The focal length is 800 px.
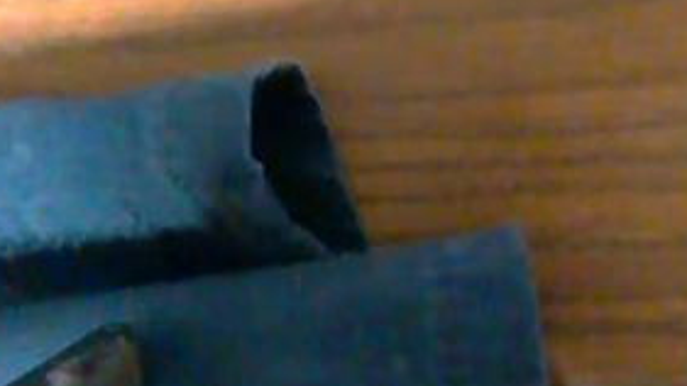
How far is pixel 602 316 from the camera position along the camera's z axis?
0.117 m

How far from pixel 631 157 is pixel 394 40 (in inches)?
1.58

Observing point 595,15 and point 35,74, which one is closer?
point 595,15

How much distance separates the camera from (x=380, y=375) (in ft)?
0.375

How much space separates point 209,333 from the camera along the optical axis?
4.62 inches

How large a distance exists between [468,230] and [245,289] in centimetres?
3.3

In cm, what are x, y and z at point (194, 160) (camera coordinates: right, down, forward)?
(-2.2, -0.5, 12.0)

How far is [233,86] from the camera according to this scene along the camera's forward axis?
0.393ft

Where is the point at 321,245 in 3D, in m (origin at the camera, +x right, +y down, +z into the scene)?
(-0.003, 0.008, 0.121)

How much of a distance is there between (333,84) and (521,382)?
0.052 metres

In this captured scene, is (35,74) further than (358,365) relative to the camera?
Yes

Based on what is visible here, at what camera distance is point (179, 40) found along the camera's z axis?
0.129m

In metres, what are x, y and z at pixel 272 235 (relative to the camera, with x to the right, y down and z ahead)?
(-0.010, 0.006, 0.121)

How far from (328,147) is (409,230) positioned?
18 mm

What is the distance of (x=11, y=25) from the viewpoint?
13.6 cm

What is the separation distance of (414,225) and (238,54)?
0.039m

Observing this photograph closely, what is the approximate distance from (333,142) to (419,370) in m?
0.036

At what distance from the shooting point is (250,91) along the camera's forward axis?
11.9cm

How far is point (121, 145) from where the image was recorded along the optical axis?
0.403ft

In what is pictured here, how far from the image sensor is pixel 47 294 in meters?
0.129

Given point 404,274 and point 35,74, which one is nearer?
point 404,274
